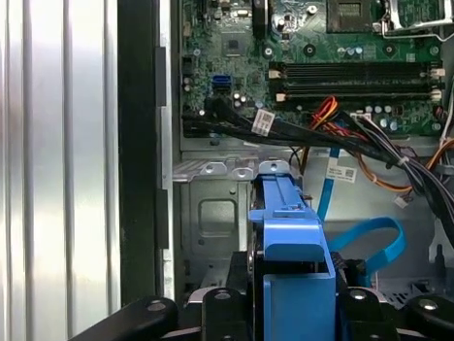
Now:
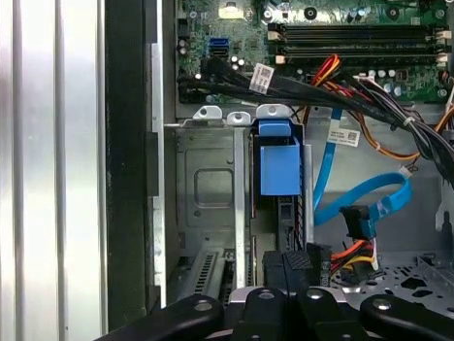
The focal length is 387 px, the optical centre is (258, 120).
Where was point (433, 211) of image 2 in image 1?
[427, 242]
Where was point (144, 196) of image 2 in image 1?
[154, 250]
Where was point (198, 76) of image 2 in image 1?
[202, 112]
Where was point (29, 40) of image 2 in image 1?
[39, 75]
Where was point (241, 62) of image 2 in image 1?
[243, 99]
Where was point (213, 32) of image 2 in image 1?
[216, 69]
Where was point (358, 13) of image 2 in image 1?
[355, 50]
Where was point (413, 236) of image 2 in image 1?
[409, 263]
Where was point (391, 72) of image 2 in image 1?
[387, 108]
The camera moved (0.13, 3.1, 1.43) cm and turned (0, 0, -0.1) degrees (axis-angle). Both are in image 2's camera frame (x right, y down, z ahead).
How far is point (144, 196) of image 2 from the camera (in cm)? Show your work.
Same point in image 1: (154, 250)
Lens distortion: small
Corrected for the turn = (154, 250) rotated by (0, 0, 0.1) degrees = (154, 250)
Disparity in y = 250 − 196 = 54 px
Pixels from centre = 250 − 120 = 130 px
Depth = (focal length × move down − pixels from centre × move ahead) ÷ disparity = (387 × 3.1 − 130 × 1.43) ÷ 54 = (1199.7 − 185.9) ÷ 54 = 1013.8 ÷ 54 = 18.8 cm
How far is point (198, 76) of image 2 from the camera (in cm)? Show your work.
Same point in image 1: (202, 112)
Lens distortion: small
Corrected for the turn = (202, 112) rotated by (0, 0, 0.1) degrees = (202, 112)
Disparity in y = 112 − 76 = 36 px
Pixels from centre = 112 − 120 = -8 px
Depth = (focal length × move down − pixels from centre × move ahead) ÷ disparity = (387 × 3.1 − (-8) × 1.43) ÷ 36 = (1199.7 − (-11.44)) ÷ 36 = 1211.14 ÷ 36 = 33.6 cm
